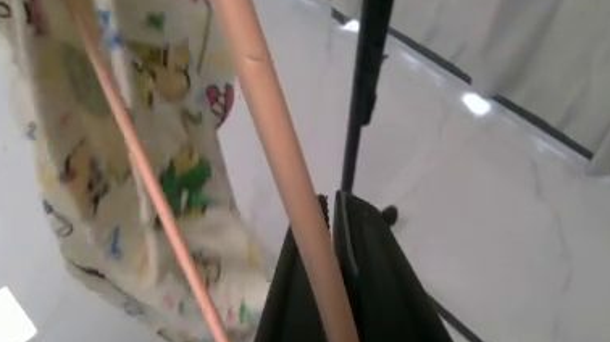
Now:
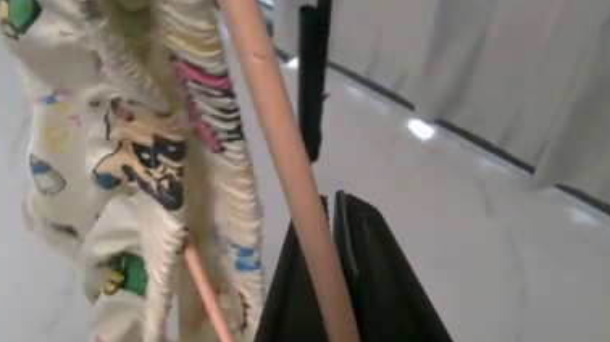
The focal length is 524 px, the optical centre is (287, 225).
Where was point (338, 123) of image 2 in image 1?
[390, 90]
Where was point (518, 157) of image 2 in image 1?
[577, 141]
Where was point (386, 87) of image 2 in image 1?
[444, 58]
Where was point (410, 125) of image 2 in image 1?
[465, 98]
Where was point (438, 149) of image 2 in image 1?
[492, 125]
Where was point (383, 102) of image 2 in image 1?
[439, 72]
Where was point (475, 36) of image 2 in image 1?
[545, 9]
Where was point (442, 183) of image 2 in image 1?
[493, 161]
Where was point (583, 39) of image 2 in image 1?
out of view
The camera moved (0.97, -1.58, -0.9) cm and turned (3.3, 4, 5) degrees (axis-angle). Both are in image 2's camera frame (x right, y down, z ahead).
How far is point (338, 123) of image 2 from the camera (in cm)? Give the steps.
Same point in image 1: (390, 90)
Lens distortion: small
With the camera's turn undone = (390, 90) rotated by (-3.3, -4, -5) degrees = (341, 116)
Shift in y = 116 − 123 = -7 px, too small to triangulate
Estimated depth ≈ 163.4 cm
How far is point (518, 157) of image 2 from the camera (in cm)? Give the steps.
Same point in image 1: (577, 141)
Lens distortion: small
With the camera's turn undone = (577, 141) rotated by (-3.3, -4, -5) degrees = (522, 152)
Shift in y = 152 − 157 = -5 px, too small to triangulate
Estimated depth ≈ 150.9 cm
